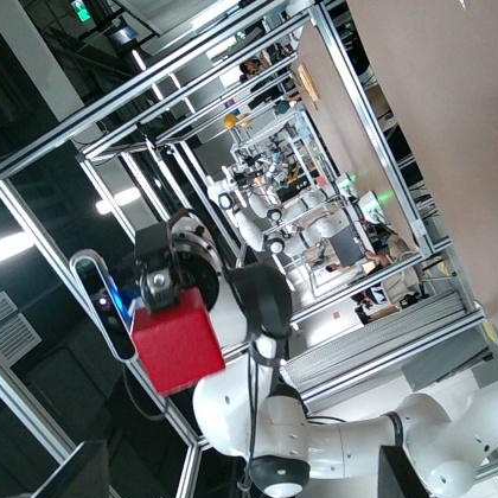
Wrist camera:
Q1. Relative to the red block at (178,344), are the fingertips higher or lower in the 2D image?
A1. Lower.

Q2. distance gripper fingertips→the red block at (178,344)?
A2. Roughly 25 cm.

